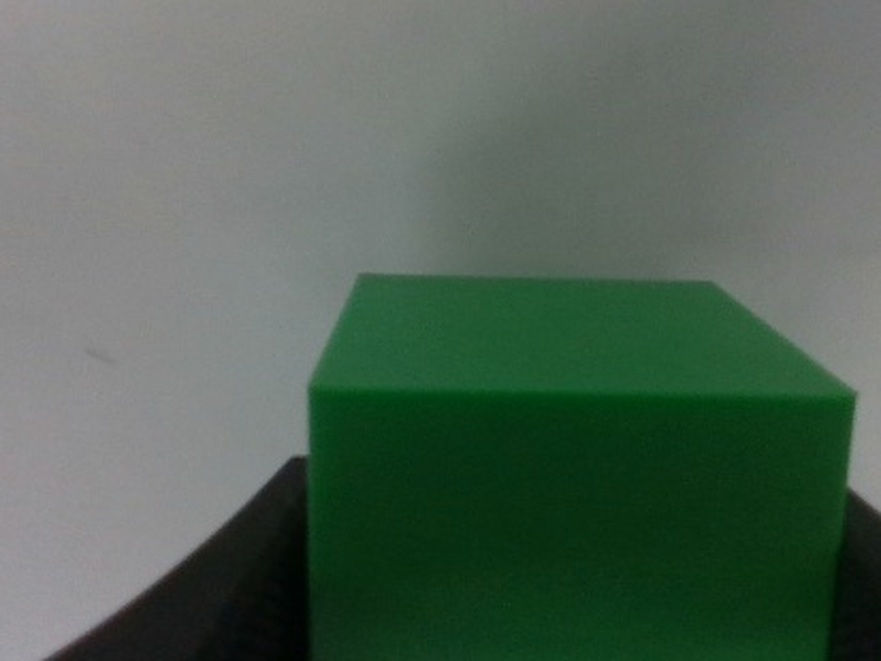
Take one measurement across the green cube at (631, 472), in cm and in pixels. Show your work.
True span ≈ 5.7 cm
Edge pixels: (311, 467), (846, 477)
Span in the image = sqrt((846 - 311)^2 + (477 - 467)^2) = 535 px
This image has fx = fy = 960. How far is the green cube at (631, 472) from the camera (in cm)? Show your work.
Distance from the camera = focal length * true span / span in the image = 960 * 5.7 / 535 = 10.2 cm
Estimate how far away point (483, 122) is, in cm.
14.9
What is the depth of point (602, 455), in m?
0.105
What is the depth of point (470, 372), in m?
0.109
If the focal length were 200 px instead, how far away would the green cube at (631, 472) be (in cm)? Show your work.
Distance from the camera = focal length * true span / span in the image = 200 * 5.7 / 535 = 2.1 cm
